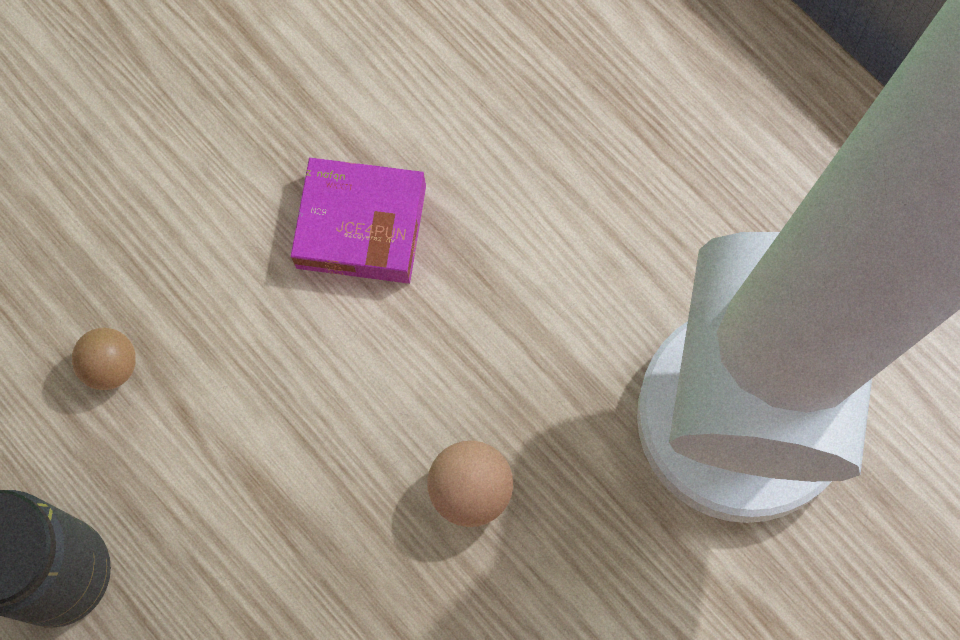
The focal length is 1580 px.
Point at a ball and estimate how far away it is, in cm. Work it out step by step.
Location: (470, 483)
Edges: (427, 483), (512, 483)
Size in pixels = 512 - 427 = 85 px
Physical size: about 5.5 cm
Distance = focal length * physical size / size in pixels = 1580 * 5.5 / 85 = 102.2 cm
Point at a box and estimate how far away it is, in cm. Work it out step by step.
Location: (359, 220)
Edges: (299, 212), (418, 228)
Size in pixels = sqrt((418 - 299)^2 + (228 - 212)^2) = 120 px
Physical size: about 8.4 cm
Distance = focal length * physical size / size in pixels = 1580 * 8.4 / 120 = 110.6 cm
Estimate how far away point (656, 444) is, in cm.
104.0
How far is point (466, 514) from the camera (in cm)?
102.2
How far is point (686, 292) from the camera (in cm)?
110.4
